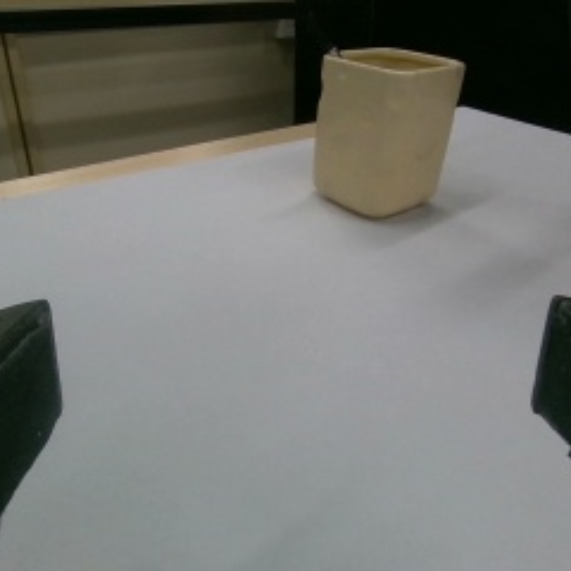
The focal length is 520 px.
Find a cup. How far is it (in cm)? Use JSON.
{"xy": [384, 129], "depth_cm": 35.2}
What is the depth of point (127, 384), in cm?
24.3
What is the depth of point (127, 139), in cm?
160.0
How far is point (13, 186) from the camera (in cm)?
48.3
